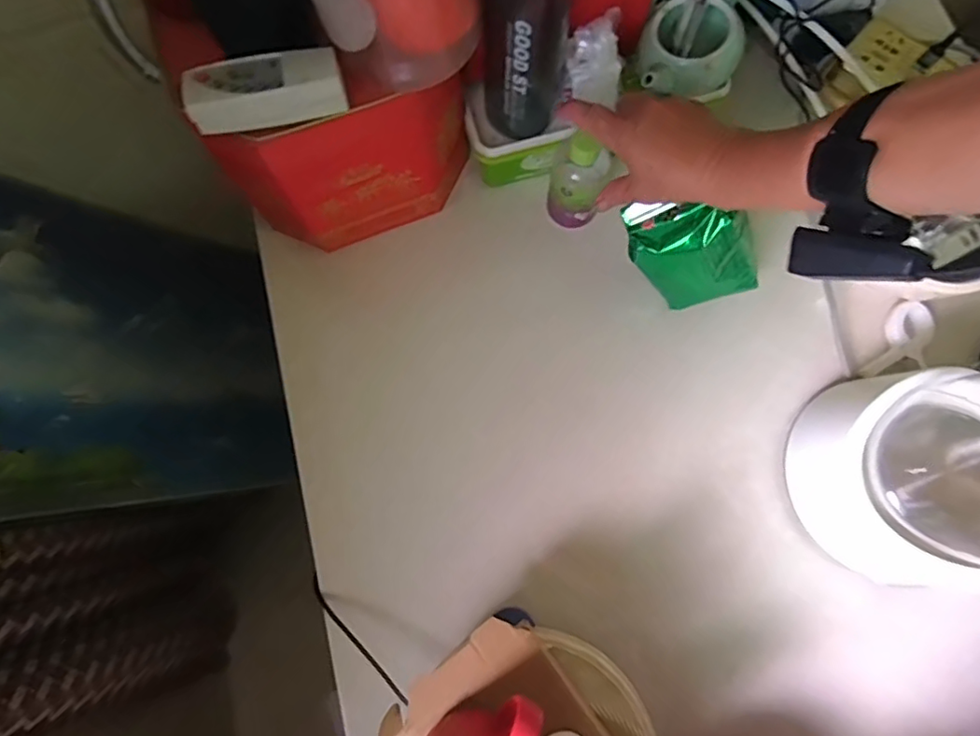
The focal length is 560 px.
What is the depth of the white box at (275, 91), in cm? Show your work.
Edge pixels: (183, 104), (343, 81)
Actual size ≈ 11.1 cm
Apparent size = √((343 - 183)² + (104 - 81)²) = 162 px
Distance from the camera = focal length × actual size / apparent size = 560 × 11.1 / 162 = 38.4 cm
